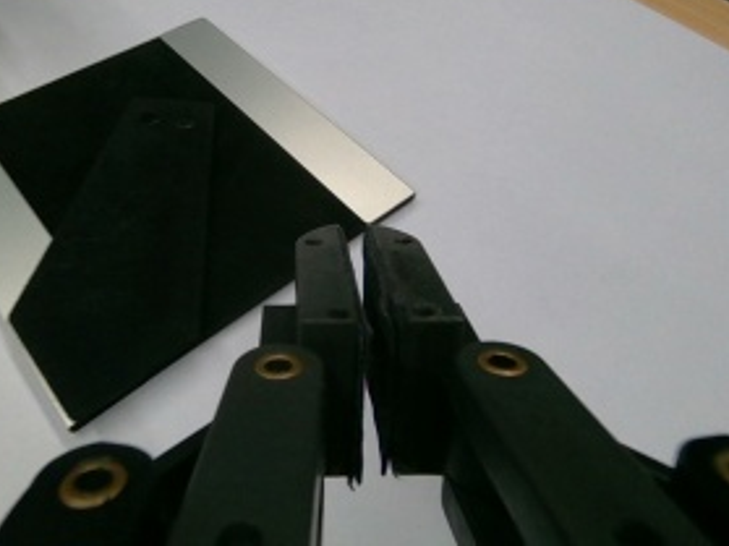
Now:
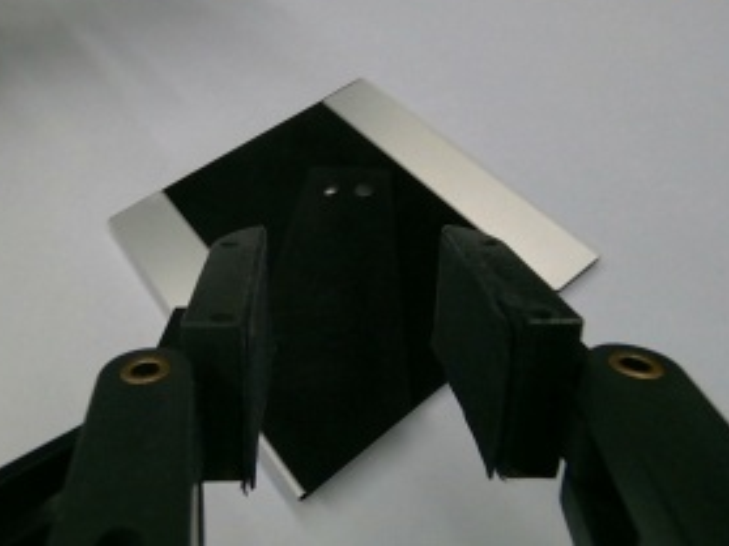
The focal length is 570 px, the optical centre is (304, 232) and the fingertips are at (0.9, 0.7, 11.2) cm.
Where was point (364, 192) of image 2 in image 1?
[185, 124]
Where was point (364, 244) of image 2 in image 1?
[177, 174]
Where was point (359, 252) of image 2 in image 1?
[170, 181]
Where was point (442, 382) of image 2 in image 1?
[243, 314]
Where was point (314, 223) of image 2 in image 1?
[127, 153]
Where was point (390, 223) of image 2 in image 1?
[207, 154]
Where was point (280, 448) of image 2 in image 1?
[50, 375]
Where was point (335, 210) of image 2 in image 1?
[151, 141]
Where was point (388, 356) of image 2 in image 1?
[184, 285]
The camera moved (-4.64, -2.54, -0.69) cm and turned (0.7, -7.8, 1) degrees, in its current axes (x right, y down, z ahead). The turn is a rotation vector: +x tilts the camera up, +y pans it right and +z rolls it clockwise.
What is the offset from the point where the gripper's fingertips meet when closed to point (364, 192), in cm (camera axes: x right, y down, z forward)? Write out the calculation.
In image 1: (185, 124)
Lens distortion: small
With the camera's turn undone = (185, 124) rotated by (-0.7, 7.8, -1) degrees = (263, 135)
Shift in x = 263 - 364 = -101 px
Pixels from centre = 263 - 304 = -41 px
Depth = (focal length × move right - pixels from centre × move ahead) / shift = (570 × (-4.64) - (-41) × (-0.69)) / (-101) = (-2644.8 - 28.29) / (-101) = -2673.09 / (-101) = 26.5 cm
Right of the camera = (x - centre x) × depth / focal length = (364 - 304) × 26.5 / 570 = 2.8 cm
Down from the camera = (y - centre y) × depth / focal length = (192 - 232) × 26.5 / 570 = -1.9 cm
From the fingertips = (right, down, depth) - fingertips = (2.8, -1.9, 26.5) - (0.9, 0.7, 11.2) = (1.9, -2.6, 15.3) cm
Is that point where the fingertips would close? no
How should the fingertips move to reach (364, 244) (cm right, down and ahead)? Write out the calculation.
In image 1: (177, 174)
Lens distortion: small
With the camera's turn undone = (177, 174) rotated by (-0.7, 7.8, -1) degrees = (256, 184)
Shift in x = 256 - 364 = -108 px
Pixels from centre = 256 - 304 = -48 px
Depth = (focal length × move right - pixels from centre × move ahead) / shift = (570 × (-4.64) - (-48) × (-0.69)) / (-108) = (-2644.8 - 33.12) / (-108) = -2677.92 / (-108) = 24.8 cm
Right of the camera = (x - centre x) × depth / focal length = (364 - 304) × 24.8 / 570 = 2.6 cm
Down from the camera = (y - centre y) × depth / focal length = (244 - 232) × 24.8 / 570 = 0.5 cm
From the fingertips = (right, down, depth) - fingertips = (2.6, 0.5, 24.8) - (0.9, 0.7, 11.2) = (1.7, -0.2, 13.6) cm
Is that point where the fingertips would close? no
